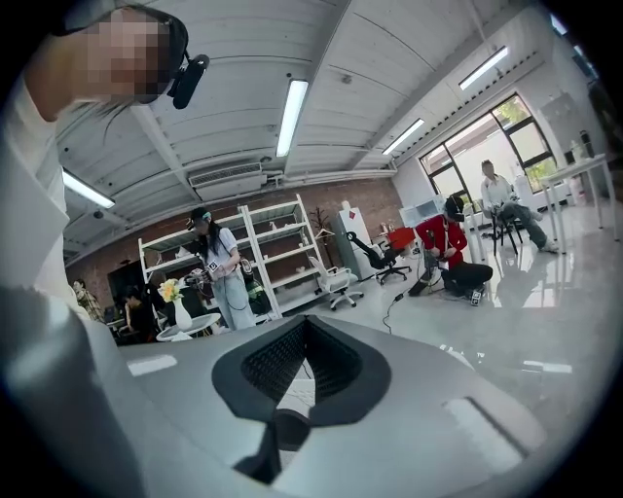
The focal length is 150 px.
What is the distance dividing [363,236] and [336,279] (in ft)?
4.72

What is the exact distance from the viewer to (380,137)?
2.56 meters

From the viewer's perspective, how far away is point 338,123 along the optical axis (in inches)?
85.14

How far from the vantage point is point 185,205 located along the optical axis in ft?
8.07

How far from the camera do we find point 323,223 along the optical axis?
3.36 meters

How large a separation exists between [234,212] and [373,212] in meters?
3.58

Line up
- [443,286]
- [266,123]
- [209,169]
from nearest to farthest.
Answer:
[443,286] → [266,123] → [209,169]

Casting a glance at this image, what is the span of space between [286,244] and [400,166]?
444.1cm

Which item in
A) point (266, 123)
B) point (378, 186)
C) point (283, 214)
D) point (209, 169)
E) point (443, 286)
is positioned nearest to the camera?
point (443, 286)

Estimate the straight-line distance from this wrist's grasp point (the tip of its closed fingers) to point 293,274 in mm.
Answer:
2912

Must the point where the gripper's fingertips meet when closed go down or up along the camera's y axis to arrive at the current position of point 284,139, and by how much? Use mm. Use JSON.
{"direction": "up", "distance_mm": 1515}

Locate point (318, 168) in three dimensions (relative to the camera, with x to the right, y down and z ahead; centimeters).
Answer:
(24.7, -195.7, 357.6)

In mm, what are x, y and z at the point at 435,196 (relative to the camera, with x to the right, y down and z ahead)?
(1558, -585, 1450)

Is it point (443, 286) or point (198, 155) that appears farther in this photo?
point (198, 155)

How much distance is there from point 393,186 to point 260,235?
4.66 metres

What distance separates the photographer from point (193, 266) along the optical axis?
7.775ft

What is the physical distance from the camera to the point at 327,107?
1770 mm

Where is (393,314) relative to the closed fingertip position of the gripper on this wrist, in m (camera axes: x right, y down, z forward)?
(0.876, 0.672, 1.210)

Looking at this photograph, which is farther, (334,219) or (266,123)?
(334,219)

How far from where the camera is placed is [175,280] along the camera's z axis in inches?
75.07

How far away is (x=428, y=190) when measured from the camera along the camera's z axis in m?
3.55

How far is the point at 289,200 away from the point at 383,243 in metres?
2.21

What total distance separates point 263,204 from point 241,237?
0.87m

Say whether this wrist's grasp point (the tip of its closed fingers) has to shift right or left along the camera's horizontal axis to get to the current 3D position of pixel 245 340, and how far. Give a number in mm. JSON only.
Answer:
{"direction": "left", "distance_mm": 33}

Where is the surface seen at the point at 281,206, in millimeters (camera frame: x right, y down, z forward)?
(-490, -673, 2571)

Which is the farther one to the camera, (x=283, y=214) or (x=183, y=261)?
(x=283, y=214)

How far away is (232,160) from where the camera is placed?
2220 millimetres
